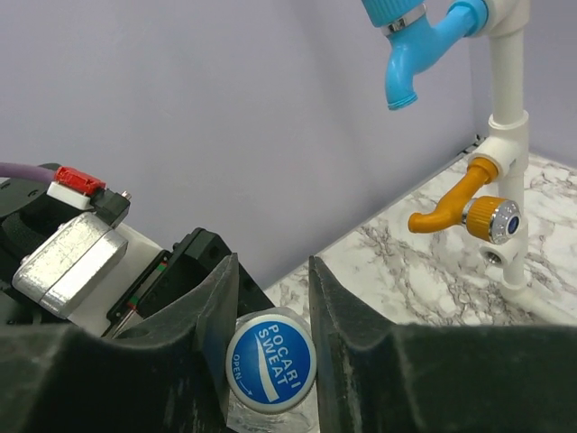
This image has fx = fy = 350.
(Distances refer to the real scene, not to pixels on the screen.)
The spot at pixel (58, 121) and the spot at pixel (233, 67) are 9.9 inches apart.
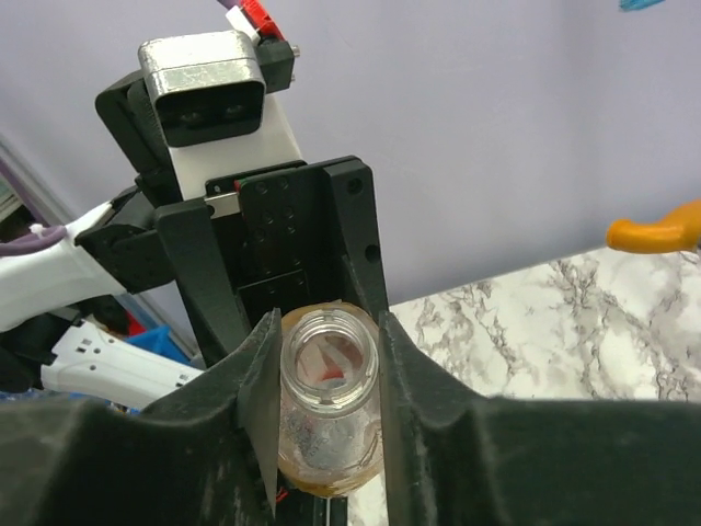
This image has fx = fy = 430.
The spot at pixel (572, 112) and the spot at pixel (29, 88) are 27.2 inches apart.
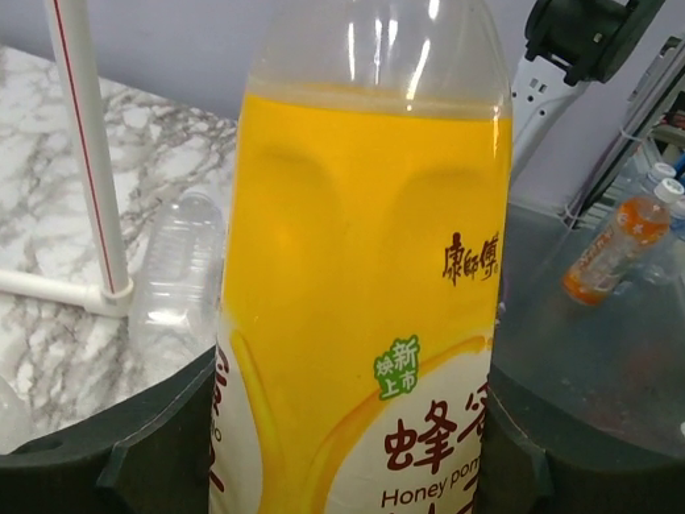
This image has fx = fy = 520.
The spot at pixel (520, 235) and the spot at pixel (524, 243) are 0.7 inches apart.
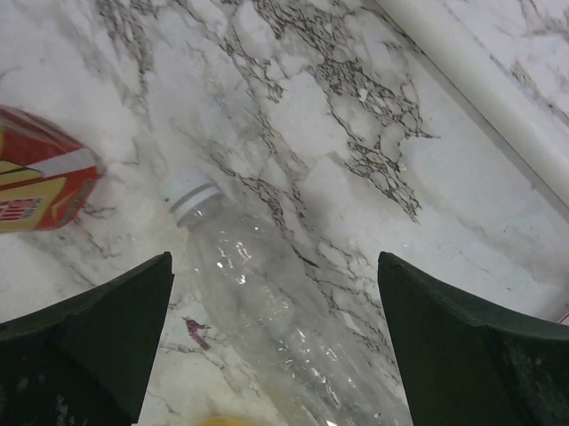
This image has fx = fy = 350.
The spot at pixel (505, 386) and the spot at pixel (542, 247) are 8.7 inches apart.
